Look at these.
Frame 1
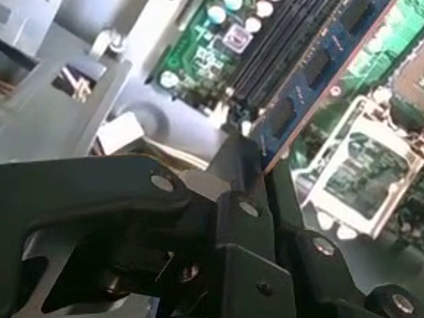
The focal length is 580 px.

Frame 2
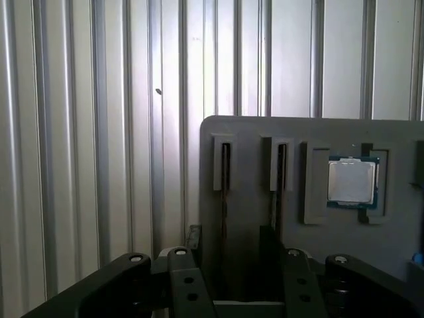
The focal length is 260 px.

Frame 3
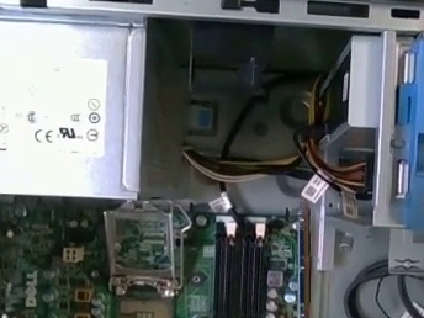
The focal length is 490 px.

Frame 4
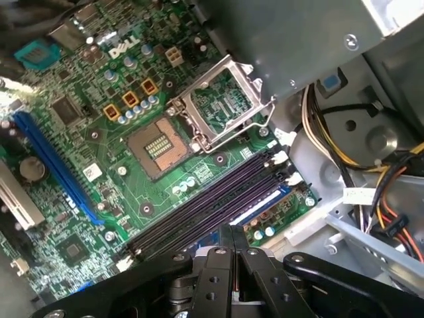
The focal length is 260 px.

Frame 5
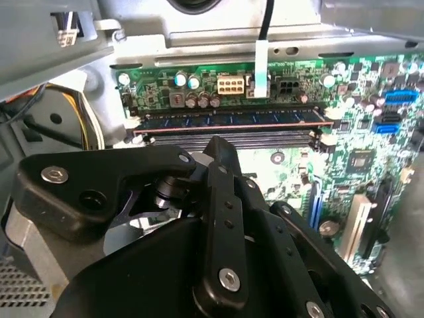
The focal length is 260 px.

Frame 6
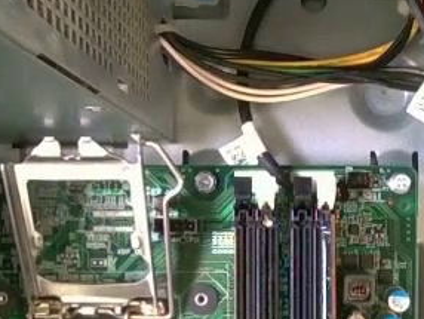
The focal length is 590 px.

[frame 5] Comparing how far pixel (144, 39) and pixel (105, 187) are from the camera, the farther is pixel (144, 39).
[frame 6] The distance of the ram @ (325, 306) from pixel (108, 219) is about 8.6 cm.
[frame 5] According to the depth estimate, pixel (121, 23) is 18.9 cm from the camera.
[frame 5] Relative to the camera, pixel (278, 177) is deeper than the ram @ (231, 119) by 5.5 cm.
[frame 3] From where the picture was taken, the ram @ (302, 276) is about 34.8 cm away.
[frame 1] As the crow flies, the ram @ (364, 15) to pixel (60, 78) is 15.0 cm.
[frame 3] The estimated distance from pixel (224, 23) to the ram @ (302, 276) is 20.1 cm.
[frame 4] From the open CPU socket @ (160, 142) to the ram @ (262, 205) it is 9.7 cm.
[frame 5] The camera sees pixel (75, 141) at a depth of 23.4 cm.
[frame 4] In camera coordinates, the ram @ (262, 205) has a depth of 19.6 cm.
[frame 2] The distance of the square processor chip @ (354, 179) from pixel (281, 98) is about 7.8 cm.
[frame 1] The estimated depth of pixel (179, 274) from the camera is 11.4 cm.
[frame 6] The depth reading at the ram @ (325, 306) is 20.0 cm.
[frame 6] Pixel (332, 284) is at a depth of 20.2 cm.
